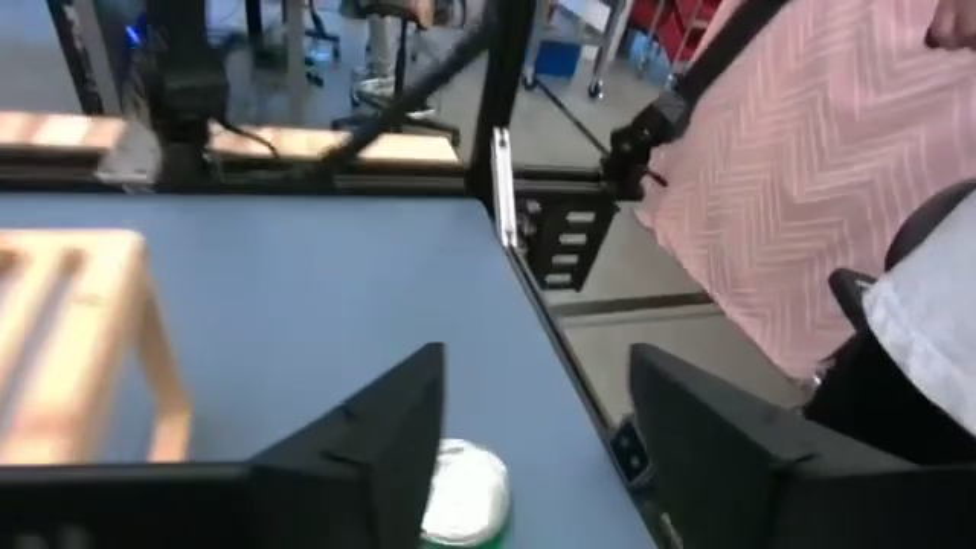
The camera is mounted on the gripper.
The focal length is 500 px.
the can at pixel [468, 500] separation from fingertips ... 17 centimeters
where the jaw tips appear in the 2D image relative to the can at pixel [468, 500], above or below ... above
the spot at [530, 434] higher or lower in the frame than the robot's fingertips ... lower
